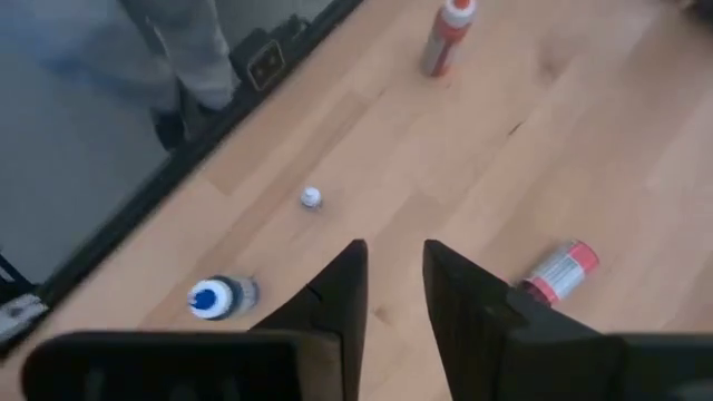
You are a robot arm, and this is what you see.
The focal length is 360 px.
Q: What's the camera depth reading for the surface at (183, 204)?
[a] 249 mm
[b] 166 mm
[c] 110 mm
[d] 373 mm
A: [d]
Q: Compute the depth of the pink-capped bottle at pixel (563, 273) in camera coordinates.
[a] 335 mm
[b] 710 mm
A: [a]
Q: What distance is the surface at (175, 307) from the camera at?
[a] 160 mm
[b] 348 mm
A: [b]
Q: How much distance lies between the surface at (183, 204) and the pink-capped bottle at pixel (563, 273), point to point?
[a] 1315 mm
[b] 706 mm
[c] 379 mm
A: [c]
